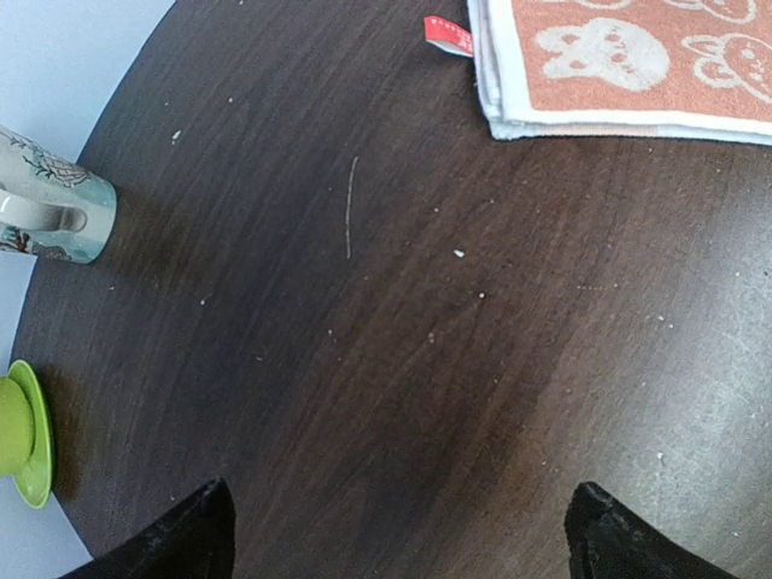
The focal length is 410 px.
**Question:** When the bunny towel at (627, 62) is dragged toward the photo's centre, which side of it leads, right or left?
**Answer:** left

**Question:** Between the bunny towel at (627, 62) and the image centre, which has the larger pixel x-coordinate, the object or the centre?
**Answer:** the object

